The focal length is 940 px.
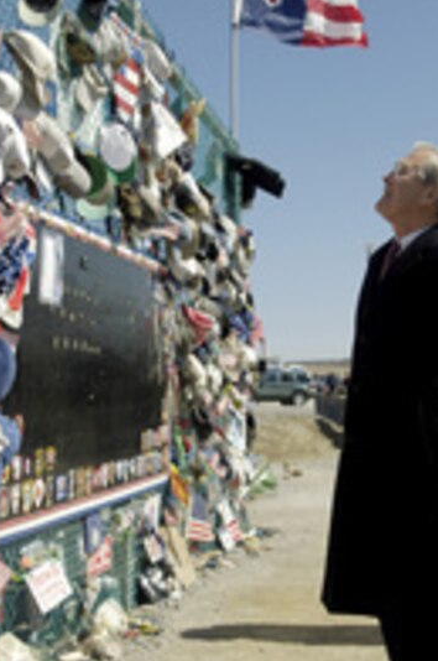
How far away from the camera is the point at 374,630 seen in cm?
545

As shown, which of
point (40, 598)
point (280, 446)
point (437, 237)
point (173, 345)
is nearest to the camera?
point (437, 237)

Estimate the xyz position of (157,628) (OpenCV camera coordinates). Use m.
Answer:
(-0.35, 1.69, 5.32)

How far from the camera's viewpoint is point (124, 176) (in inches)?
215

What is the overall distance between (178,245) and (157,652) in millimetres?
2886

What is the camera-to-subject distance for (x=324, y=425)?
2285cm

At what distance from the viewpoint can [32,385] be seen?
4286 millimetres

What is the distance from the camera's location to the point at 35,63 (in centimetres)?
409

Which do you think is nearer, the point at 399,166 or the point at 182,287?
the point at 399,166

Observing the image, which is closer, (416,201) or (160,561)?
(416,201)

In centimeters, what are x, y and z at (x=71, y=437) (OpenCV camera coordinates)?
(-75, 55, 479)

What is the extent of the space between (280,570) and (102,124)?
3868 millimetres

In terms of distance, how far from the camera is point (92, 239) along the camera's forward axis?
500 centimetres

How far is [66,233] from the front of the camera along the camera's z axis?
4635mm

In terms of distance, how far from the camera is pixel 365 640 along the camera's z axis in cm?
522

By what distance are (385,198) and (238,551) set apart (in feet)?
16.5

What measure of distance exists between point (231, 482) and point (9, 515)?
456 cm

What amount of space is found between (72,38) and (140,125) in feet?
3.85

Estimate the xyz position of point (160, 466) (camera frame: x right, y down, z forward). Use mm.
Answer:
(-399, 920, 6369)

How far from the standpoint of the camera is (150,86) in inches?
240

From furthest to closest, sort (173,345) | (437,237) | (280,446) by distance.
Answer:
1. (280,446)
2. (173,345)
3. (437,237)

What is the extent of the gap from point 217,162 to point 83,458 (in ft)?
14.7

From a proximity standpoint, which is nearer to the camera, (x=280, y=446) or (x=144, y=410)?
(x=144, y=410)
